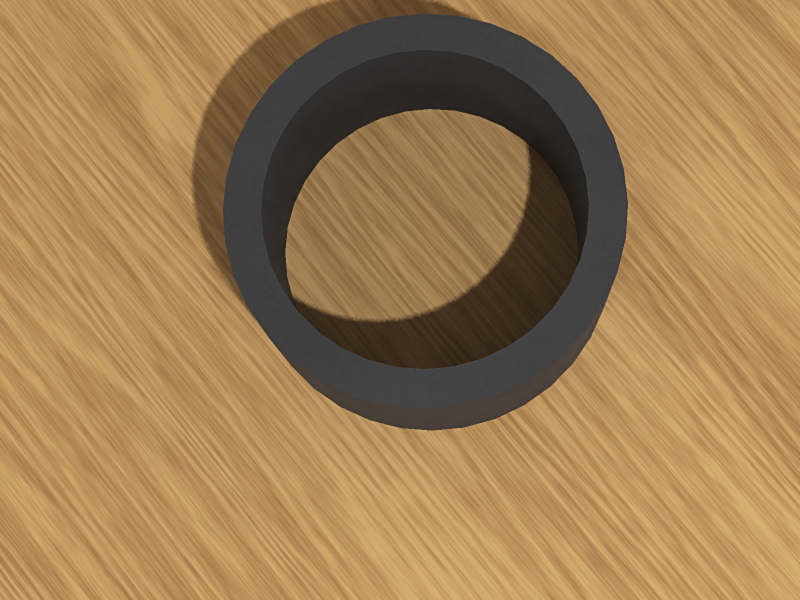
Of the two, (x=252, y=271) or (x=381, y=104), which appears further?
(x=381, y=104)

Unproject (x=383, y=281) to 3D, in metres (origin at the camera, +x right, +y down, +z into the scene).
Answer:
(-0.004, -0.005, 0.440)

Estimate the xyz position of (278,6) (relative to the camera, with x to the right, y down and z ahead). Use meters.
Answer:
(-0.033, -0.079, 0.455)

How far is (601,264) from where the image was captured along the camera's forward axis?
0.389 m

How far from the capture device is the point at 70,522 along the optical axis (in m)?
0.432

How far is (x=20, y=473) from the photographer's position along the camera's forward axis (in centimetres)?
43.5

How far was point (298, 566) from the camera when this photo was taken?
427 millimetres

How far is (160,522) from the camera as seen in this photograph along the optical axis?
1.415 feet

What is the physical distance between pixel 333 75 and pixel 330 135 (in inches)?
1.49

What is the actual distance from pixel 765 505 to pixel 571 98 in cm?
11.5

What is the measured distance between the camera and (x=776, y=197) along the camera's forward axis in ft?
1.438

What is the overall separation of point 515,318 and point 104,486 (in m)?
0.114

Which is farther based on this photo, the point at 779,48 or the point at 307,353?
the point at 779,48

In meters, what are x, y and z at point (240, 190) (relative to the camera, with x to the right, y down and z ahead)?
(-0.037, -0.026, 0.396)

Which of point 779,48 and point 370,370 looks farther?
point 779,48

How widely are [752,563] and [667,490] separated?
1.08 inches

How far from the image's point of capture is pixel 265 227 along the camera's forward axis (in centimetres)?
40.0

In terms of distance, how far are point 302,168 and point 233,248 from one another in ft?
0.160

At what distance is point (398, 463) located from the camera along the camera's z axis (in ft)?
1.413

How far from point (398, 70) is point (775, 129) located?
0.103 metres

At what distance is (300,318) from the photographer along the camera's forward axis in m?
0.390
